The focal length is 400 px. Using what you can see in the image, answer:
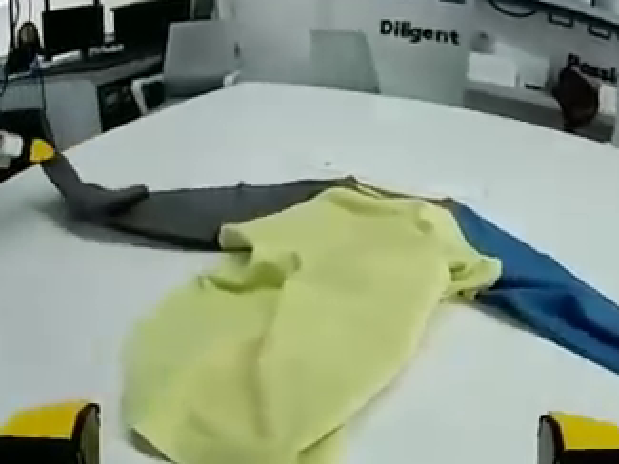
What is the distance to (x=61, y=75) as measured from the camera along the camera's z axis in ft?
6.082

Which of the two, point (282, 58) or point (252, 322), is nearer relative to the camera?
point (252, 322)

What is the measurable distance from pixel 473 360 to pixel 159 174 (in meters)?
0.466

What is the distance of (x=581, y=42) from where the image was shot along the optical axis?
1964 mm

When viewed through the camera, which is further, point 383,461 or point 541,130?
point 541,130

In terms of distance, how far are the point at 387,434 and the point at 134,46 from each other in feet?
10.468

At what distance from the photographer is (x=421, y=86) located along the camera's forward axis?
2.510 metres

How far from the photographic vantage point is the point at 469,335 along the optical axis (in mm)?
286

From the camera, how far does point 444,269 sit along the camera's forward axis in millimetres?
305

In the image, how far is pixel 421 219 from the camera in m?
0.385

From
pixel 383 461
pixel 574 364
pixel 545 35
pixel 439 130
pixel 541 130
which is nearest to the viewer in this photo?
pixel 383 461

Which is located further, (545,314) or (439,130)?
(439,130)

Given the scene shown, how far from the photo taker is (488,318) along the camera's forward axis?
301 mm

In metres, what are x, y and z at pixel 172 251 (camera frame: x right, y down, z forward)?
(-0.132, 0.019, 0.373)

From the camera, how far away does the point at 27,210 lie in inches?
17.26

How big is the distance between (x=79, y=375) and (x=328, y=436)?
0.571 feet

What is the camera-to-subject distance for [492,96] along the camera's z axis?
191.1 cm

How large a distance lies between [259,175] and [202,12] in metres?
2.351

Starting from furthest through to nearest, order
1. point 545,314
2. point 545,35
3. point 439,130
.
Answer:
point 545,35 → point 439,130 → point 545,314

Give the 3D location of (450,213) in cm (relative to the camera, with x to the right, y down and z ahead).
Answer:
(16.0, -2.1, 43.8)

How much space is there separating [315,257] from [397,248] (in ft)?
0.221

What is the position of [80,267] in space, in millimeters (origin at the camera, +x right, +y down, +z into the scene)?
(-220, 34, 343)

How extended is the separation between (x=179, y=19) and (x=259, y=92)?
2465mm
